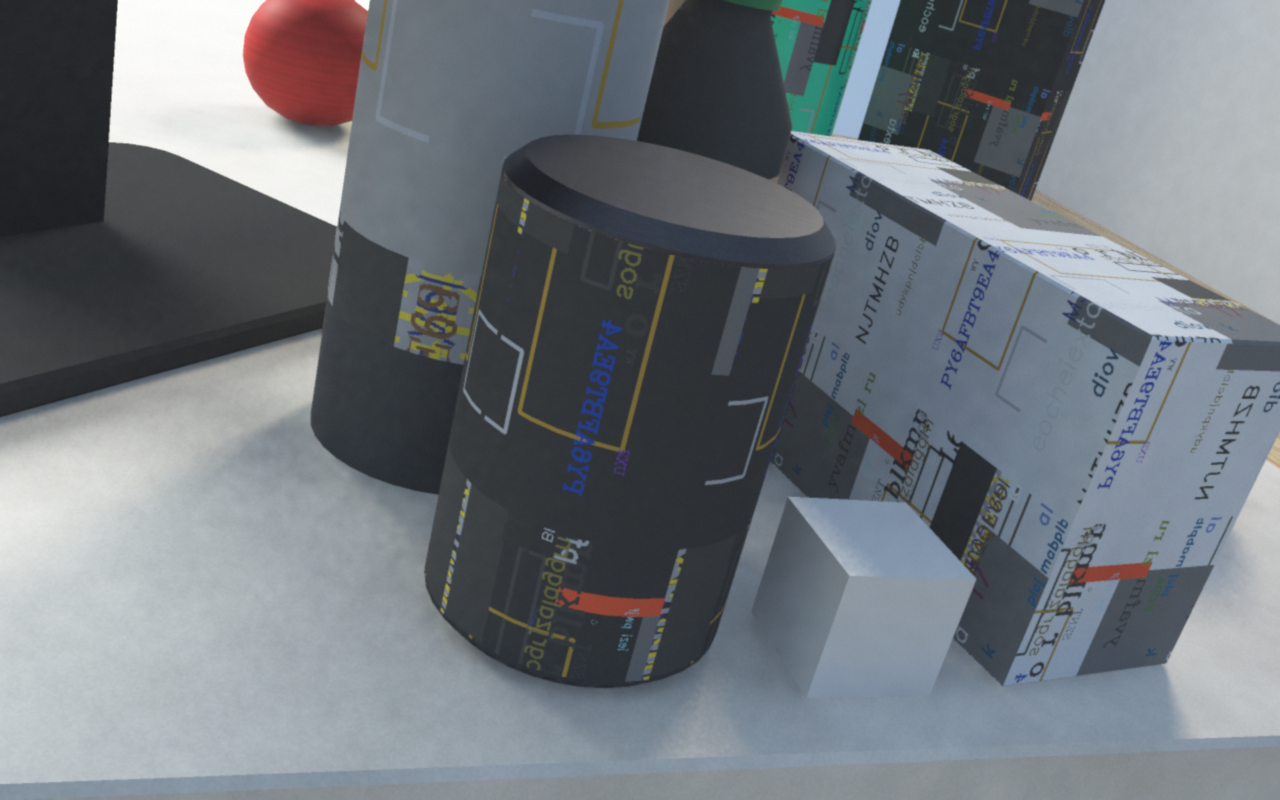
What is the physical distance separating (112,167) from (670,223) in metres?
0.342

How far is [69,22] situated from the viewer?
0.405 meters

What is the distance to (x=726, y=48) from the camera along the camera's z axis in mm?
372

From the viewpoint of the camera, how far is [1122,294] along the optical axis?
318 millimetres

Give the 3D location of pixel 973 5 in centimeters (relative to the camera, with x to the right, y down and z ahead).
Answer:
(16.4, -19.4, 62.0)

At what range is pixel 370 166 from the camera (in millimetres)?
324

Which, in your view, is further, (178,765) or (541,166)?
(541,166)

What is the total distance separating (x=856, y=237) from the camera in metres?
0.381

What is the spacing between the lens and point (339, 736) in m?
0.254

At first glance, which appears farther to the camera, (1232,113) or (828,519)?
(1232,113)

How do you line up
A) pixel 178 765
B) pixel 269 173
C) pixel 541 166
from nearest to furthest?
pixel 178 765 → pixel 541 166 → pixel 269 173

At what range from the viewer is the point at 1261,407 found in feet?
1.049

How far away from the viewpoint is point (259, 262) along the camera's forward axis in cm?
44.7

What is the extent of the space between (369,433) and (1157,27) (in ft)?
17.076

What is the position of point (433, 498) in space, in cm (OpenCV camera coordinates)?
(-5.7, 2.7, 34.7)

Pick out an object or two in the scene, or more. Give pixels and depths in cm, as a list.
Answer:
- cube (860, 598): 29.4 cm
- box (1026, 405): 32.1 cm

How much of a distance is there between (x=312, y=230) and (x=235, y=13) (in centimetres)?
47.4
